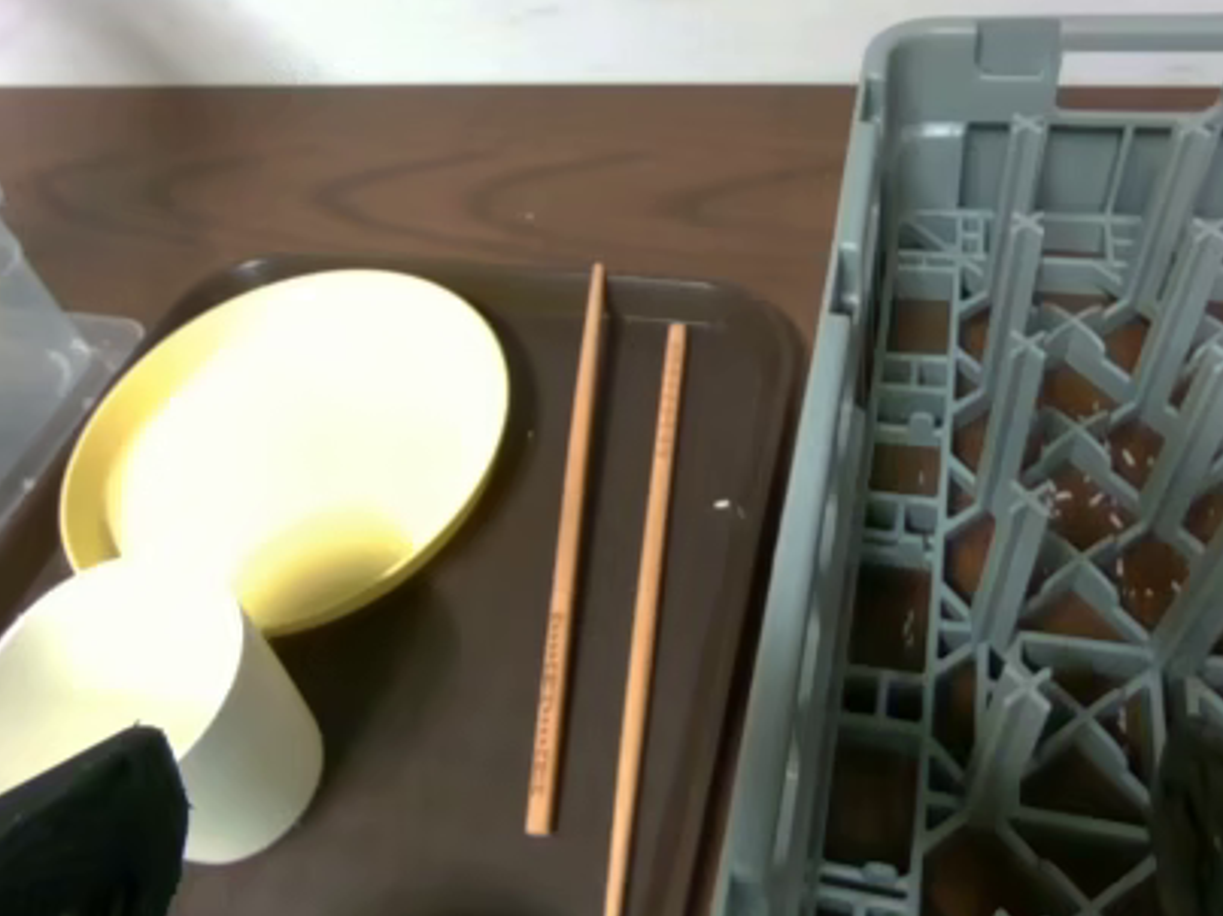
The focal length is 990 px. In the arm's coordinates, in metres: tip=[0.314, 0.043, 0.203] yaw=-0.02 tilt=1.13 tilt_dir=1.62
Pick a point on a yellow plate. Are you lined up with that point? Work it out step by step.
Yellow plate: pixel (280, 459)
Spot straight below the gripper: below the image
Offset right in the image ≈ -0.187 m
Offset up in the image ≈ 0.227 m
Image right, in the arm's axes = (cos(yaw), sin(yaw)) = (cos(-0.02), sin(-0.02)) = (1.000, -0.020)
Image up, in the arm's axes = (-sin(yaw), cos(yaw)) = (0.020, 1.000)
Move = offset right × image right + offset up × image up = -0.187 × (1.000, -0.020) + 0.227 × (0.020, 1.000) = (-0.182, 0.231) m
Goal = tip + move = (0.314, 0.043) + (-0.182, 0.231) = (0.132, 0.274) m
Length of the move = √((-0.182)² + 0.231²) = 0.294 m
Lined up (within 0.02 m)? 0.294 ≥ 0.02, so no
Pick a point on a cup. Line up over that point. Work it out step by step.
Cup: pixel (141, 650)
Spot straight below the gripper: below the image
Offset right in the image ≈ -0.171 m
Offset up in the image ≈ 0.105 m
Image right, in the arm's axes = (cos(yaw), sin(yaw)) = (cos(-0.02), sin(-0.02)) = (1.000, -0.020)
Image up, in the arm's axes = (-sin(yaw), cos(yaw)) = (0.020, 1.000)
Move = offset right × image right + offset up × image up = -0.171 × (1.000, -0.020) + 0.105 × (0.020, 1.000) = (-0.169, 0.108) m
Goal = tip + move = (0.314, 0.043) + (-0.169, 0.108) = (0.145, 0.151) m
Length of the move = √((-0.169)² + 0.108²) = 0.201 m
Lined up before the move (within 0.02 m)? 0.201 ≥ 0.02, so no
